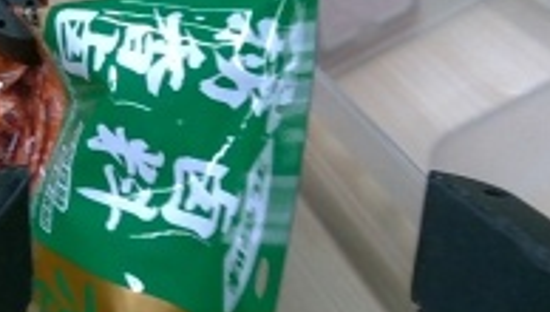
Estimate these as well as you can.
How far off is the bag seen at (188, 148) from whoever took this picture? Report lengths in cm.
15.8 centimeters

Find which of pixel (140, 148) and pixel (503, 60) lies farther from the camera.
pixel (503, 60)

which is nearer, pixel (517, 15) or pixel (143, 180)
pixel (143, 180)

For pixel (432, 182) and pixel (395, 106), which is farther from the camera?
pixel (395, 106)

